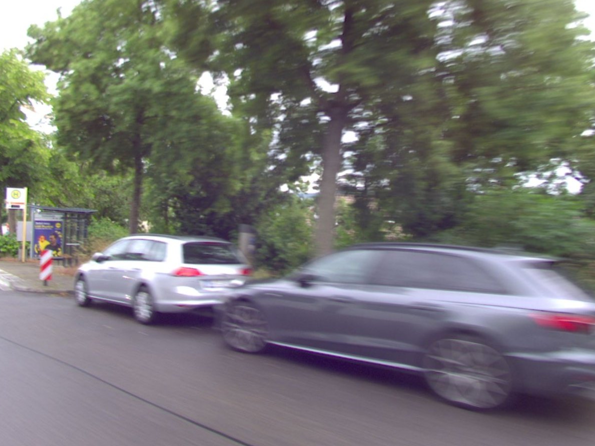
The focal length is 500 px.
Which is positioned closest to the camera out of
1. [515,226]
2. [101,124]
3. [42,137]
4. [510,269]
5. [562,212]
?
[510,269]

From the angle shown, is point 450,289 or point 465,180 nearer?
point 450,289

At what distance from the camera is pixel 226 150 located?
16.9 meters

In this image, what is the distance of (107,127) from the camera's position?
14402 millimetres

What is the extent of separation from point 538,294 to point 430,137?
30.5 feet

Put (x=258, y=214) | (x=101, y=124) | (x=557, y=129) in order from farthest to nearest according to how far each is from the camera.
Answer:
(x=258, y=214) → (x=101, y=124) → (x=557, y=129)

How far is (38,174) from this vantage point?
25.5 metres

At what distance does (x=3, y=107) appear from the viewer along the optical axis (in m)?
24.7

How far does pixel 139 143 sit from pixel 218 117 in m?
3.10

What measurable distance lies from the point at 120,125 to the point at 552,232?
452 inches

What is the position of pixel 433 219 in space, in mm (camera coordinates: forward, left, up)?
(14140, -3778, 85)

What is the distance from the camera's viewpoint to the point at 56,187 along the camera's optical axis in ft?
87.5

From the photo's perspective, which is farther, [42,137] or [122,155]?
[42,137]

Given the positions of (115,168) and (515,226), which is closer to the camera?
(515,226)

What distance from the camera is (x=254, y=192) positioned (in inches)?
682

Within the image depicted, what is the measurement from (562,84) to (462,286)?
182 inches

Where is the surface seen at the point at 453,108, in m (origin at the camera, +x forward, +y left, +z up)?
(10.47, -3.21, 2.31)

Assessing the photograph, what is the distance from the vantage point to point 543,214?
1154 cm

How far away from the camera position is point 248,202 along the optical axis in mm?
17691

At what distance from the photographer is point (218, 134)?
43.4 ft

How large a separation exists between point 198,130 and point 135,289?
529cm

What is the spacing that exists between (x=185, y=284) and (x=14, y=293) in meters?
6.77

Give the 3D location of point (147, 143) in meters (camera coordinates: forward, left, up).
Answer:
(14.60, 4.45, 2.28)
